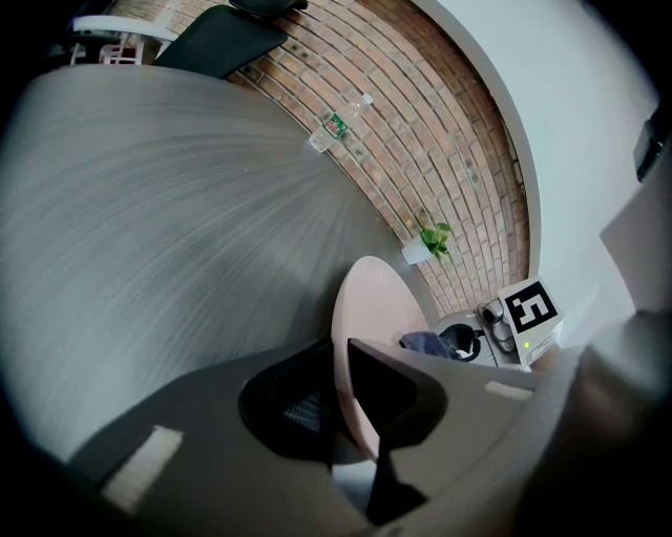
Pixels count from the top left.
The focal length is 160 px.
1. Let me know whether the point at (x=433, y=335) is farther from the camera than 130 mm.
yes
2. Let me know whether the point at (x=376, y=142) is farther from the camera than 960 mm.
no
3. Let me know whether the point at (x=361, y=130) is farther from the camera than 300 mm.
yes
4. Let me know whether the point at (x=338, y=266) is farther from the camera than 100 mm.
yes
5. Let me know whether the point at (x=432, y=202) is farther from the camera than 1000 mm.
no
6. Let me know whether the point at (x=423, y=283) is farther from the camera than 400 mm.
yes
